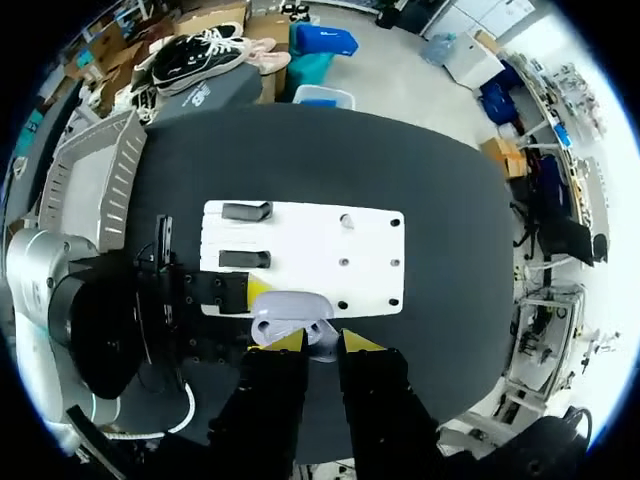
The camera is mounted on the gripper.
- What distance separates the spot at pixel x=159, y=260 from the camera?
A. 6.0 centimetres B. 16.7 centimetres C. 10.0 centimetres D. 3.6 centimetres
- C. 10.0 centimetres
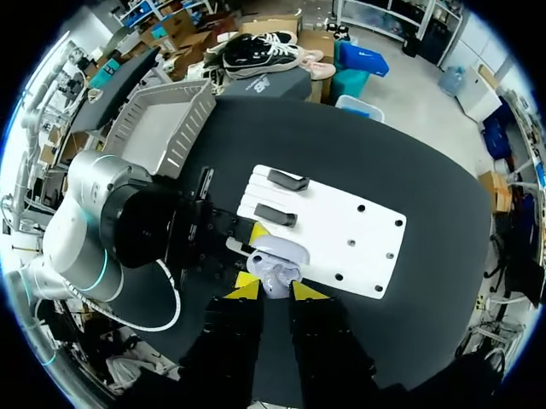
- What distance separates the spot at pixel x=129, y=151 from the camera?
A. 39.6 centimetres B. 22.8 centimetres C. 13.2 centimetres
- A. 39.6 centimetres
